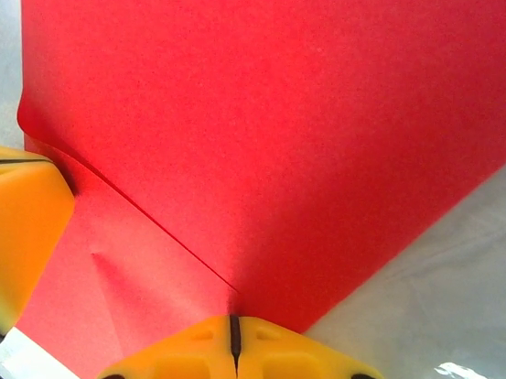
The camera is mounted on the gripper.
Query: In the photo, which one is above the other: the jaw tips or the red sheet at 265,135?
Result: The red sheet at 265,135.
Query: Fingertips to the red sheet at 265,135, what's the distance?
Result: Roughly 55mm.
